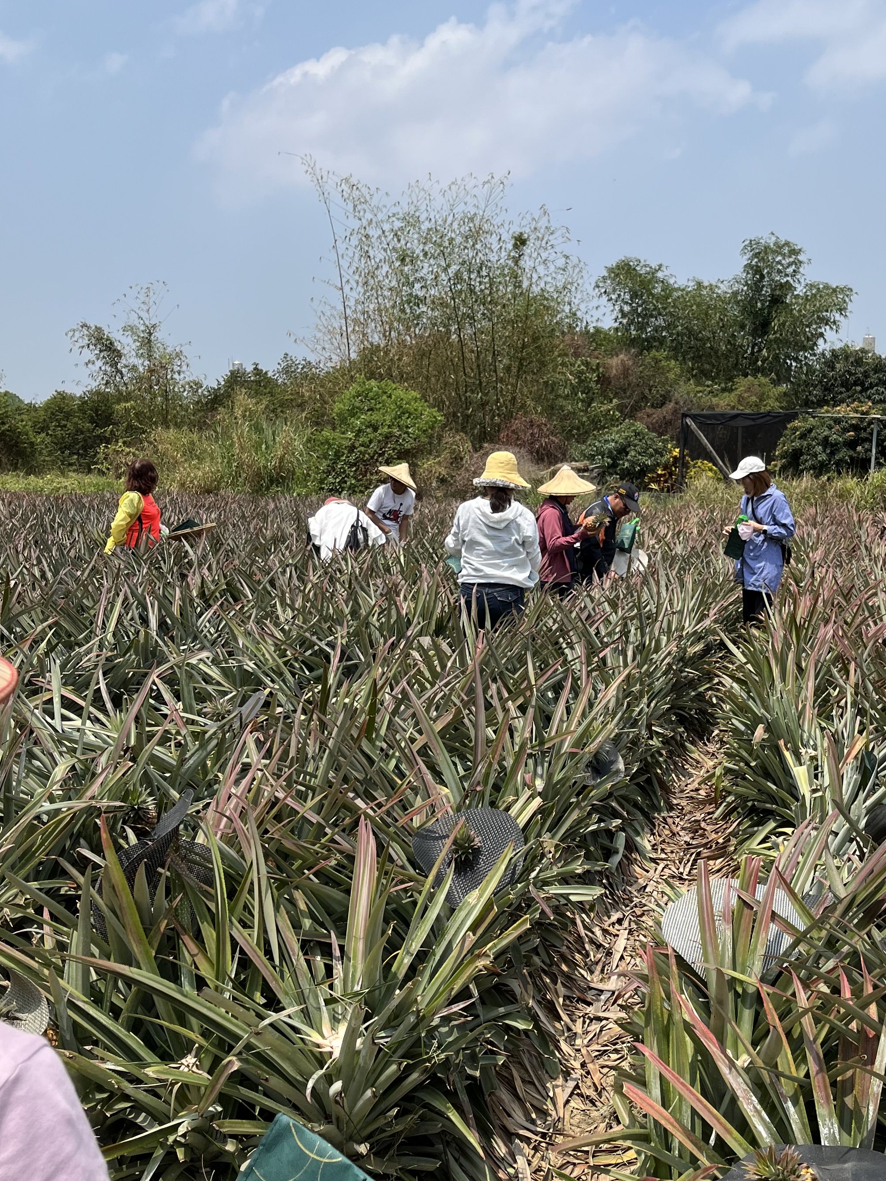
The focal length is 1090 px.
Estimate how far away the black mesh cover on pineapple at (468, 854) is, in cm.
300.8
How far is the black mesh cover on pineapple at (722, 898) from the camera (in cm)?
257.6
